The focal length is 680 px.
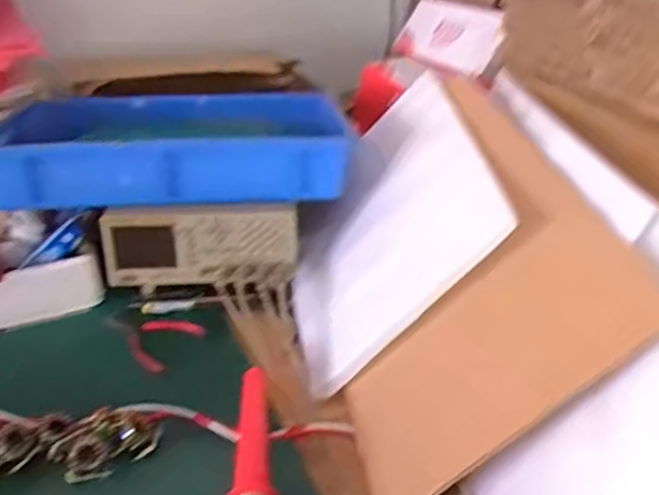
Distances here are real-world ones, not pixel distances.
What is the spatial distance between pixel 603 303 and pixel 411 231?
0.202 metres

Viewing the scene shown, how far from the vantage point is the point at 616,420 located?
501 mm

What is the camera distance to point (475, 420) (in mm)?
693

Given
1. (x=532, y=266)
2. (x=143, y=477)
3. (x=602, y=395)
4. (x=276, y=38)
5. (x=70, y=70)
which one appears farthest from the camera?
(x=276, y=38)

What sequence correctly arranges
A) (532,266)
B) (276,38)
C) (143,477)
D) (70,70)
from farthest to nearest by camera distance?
1. (276,38)
2. (70,70)
3. (532,266)
4. (143,477)

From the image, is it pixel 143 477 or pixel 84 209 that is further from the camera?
pixel 84 209

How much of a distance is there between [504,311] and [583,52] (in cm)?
25.3

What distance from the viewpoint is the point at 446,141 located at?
2.457 ft

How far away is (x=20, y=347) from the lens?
77.4 cm

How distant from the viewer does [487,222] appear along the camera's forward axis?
0.603m

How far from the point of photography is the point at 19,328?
2.524ft

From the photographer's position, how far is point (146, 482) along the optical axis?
58.4 centimetres

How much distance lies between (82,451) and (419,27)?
838 mm

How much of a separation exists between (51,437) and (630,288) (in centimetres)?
55.6

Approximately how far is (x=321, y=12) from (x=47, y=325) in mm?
869

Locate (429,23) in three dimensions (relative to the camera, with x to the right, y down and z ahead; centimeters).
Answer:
(16.4, -36.7, 111.6)

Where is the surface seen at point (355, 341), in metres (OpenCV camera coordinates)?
(0.026, 0.093, 0.681)

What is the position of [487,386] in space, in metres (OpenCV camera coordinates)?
(0.159, 0.140, 0.687)

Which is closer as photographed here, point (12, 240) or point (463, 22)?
point (12, 240)

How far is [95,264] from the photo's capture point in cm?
76.5

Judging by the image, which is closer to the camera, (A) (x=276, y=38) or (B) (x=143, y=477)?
(B) (x=143, y=477)

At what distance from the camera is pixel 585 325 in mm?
677
